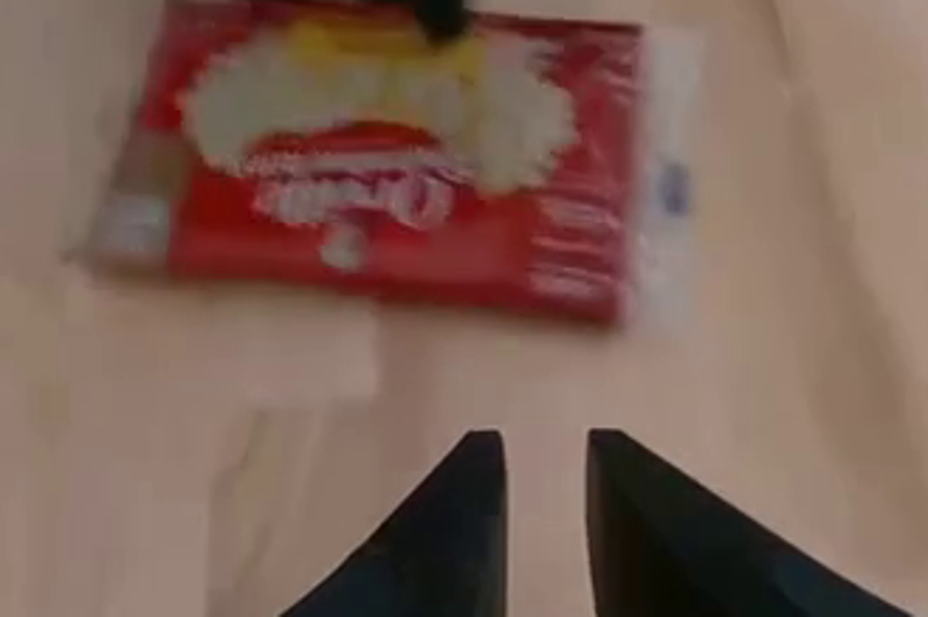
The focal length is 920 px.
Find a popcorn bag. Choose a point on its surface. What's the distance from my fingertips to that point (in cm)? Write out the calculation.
Where the fingertips would meet: pixel (558, 462), depth ≈ 10.9 cm
Popcorn bag: pixel (365, 161), depth ≈ 27.5 cm
Ahead = object depth − fingertip depth = 27.5 − 10.9 = 16.6 cm
Right of the fingertips ≈ -4.2 cm
Down from the fingertips ≈ -6.2 cm
Total distance = √(ahead² + right² + down²) = √(16.6² + (-4.2)² + (-6.2)²) = 18.2 cm
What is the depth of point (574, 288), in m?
0.25
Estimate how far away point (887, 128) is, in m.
0.28
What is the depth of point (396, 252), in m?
0.26
